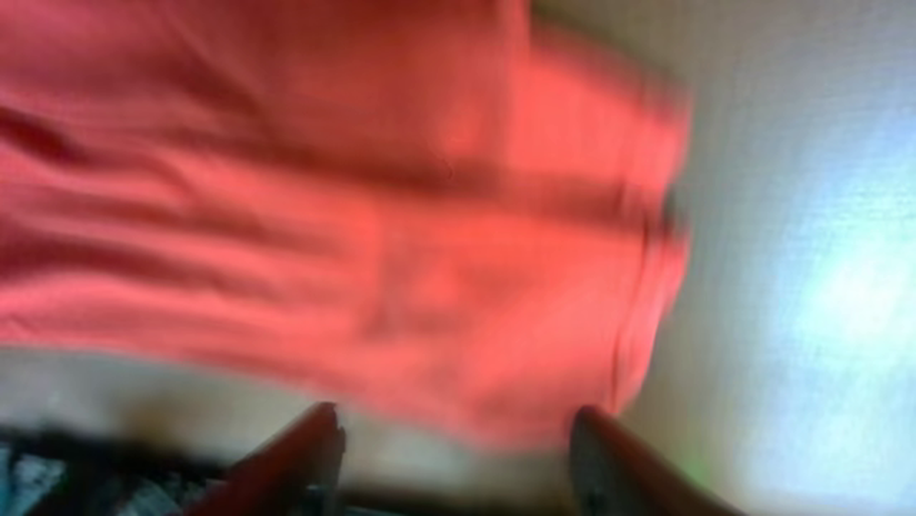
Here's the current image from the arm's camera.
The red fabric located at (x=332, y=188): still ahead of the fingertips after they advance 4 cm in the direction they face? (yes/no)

yes

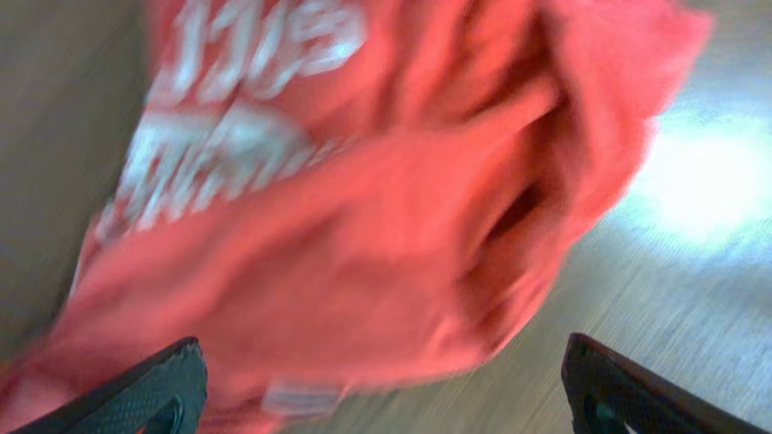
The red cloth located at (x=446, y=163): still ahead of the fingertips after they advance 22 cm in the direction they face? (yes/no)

no

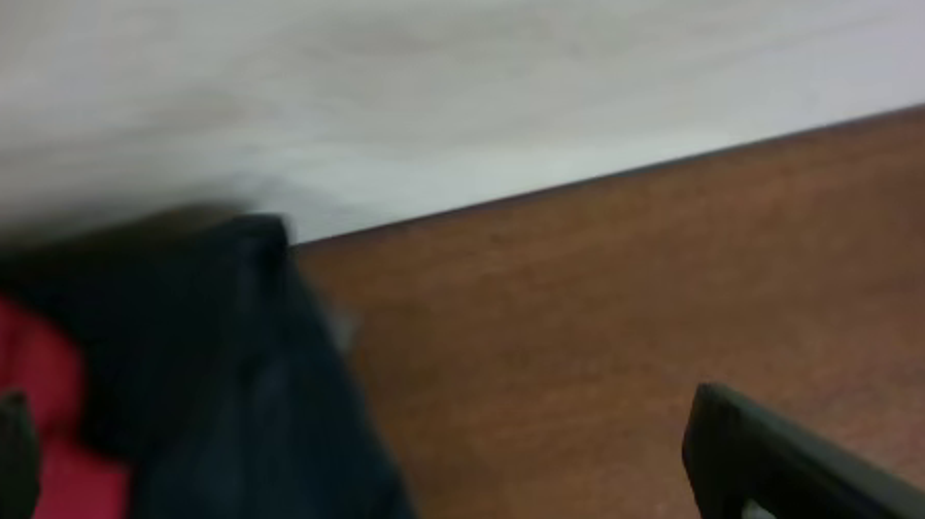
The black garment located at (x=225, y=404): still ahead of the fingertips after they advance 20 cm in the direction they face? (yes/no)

no

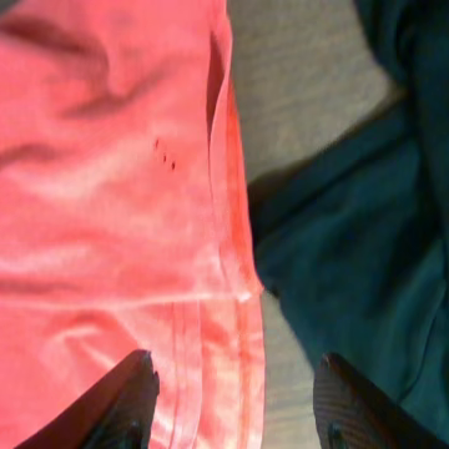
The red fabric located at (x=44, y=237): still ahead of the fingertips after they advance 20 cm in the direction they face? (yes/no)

no

